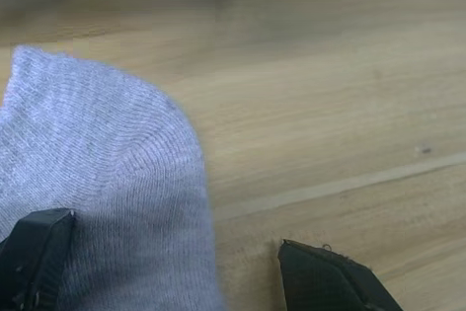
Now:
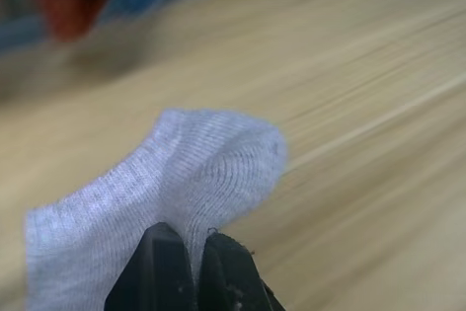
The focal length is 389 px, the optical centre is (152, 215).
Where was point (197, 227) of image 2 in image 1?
moved
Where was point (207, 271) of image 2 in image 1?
on the gripper
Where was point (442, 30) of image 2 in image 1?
out of view
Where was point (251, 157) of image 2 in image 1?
moved
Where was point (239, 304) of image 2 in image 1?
on the gripper
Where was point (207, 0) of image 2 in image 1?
out of view
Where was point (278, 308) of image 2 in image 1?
on the gripper
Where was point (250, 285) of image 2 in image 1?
on the gripper
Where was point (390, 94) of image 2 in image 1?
out of view
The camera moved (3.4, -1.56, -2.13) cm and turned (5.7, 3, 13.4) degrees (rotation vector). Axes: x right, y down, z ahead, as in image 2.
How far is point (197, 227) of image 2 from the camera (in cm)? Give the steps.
Match in image 1: it moved, so can't triangulate
Estimated depth: about 8.4 cm
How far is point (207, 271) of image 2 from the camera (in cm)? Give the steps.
Match in image 1: it moves with the camera, so can't triangulate
Estimated depth: about 7.7 cm
